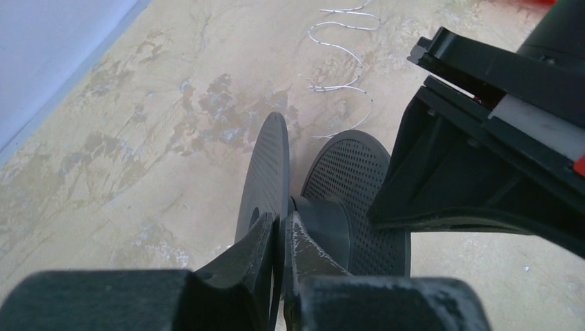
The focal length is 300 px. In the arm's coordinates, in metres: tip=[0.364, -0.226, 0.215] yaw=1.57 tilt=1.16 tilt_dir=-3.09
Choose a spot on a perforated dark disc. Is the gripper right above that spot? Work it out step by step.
Perforated dark disc: pixel (352, 161)
Going straight down, the gripper lands at: (307, 246)
Gap right in the image ~ 0.042 m
Gap up in the image ~ 0.050 m
Image right, in the arm's axes = (cos(yaw), sin(yaw)) = (cos(1.57), sin(1.57)) = (0.001, 1.000)
Image up, in the arm's axes = (-sin(yaw), cos(yaw)) = (-1.000, 0.001)
Move = gap right * image right + gap up * image up = 0.042 * (0.001, 1.000) + 0.050 * (-1.000, 0.001) = (-0.050, 0.042) m
Goal = tip + move = (0.364, -0.226) + (-0.050, 0.042) = (0.314, -0.184) m
Length of the move = sqrt((-0.050)**2 + 0.042**2) = 0.065 m
Lined up (within 0.02 m)? 0.065 >= 0.02, so no
